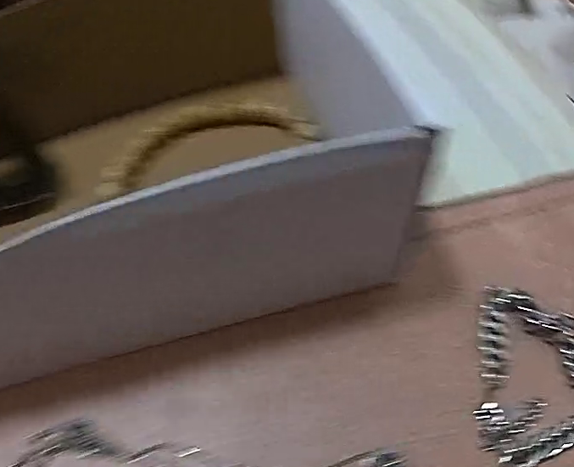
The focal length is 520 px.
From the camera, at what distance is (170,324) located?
0.151 meters

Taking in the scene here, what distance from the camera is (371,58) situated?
0.132 meters

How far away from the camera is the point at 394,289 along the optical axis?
17.0 centimetres

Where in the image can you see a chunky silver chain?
(543, 379)

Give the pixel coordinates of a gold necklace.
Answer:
(203,119)

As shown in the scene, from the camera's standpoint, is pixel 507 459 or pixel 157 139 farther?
pixel 157 139

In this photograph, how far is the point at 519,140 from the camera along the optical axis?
8.23 inches

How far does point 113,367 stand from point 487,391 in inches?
4.75

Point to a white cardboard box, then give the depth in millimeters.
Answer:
(115, 282), 124 millimeters

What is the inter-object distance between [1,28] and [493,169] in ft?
0.652

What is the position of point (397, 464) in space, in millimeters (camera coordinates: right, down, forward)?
(33, 65, 138)

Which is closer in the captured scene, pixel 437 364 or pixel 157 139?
pixel 437 364

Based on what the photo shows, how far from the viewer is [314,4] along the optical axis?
0.162 metres

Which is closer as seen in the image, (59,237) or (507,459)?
(59,237)

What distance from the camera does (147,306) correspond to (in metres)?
0.138

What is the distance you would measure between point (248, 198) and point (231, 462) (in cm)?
7.8

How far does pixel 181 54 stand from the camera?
209 millimetres

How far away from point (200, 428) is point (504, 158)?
0.158 metres

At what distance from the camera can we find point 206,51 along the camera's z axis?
212 mm

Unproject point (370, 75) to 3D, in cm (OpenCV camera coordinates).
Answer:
(2.3, -4.4, 13.8)
